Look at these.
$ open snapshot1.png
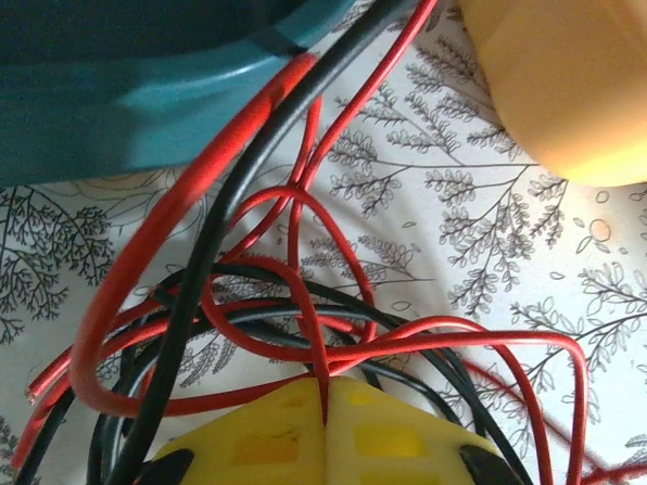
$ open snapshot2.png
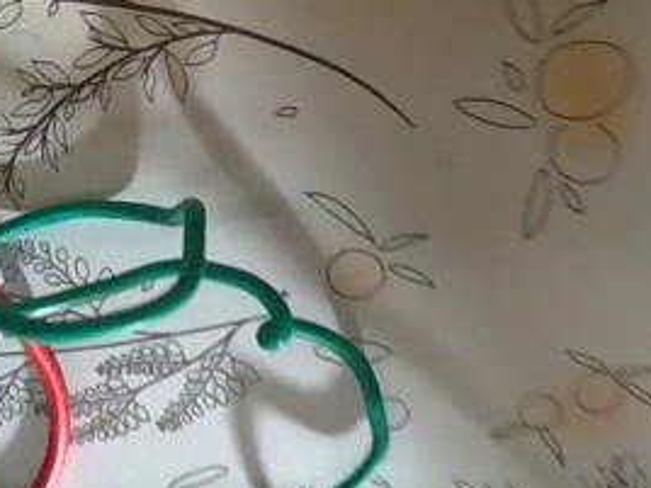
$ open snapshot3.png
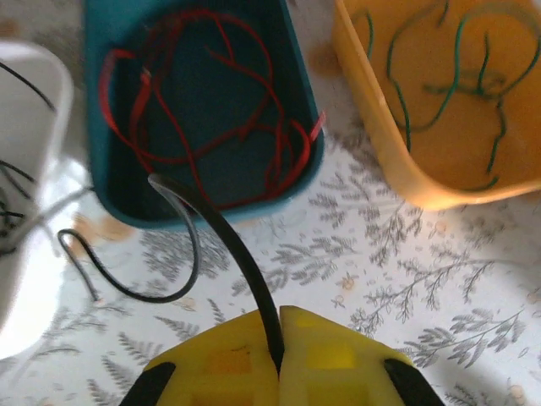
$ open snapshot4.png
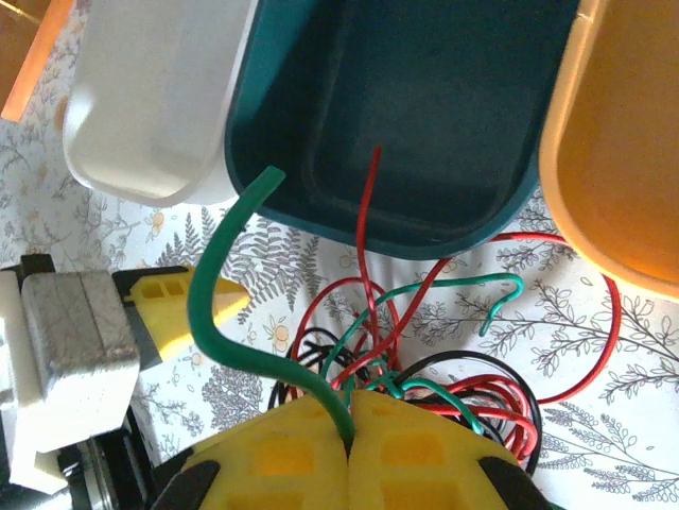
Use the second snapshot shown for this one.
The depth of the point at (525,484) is 14.6 centimetres.
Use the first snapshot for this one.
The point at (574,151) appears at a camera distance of 13.4 centimetres.
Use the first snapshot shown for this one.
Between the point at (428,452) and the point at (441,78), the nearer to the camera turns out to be the point at (428,452).
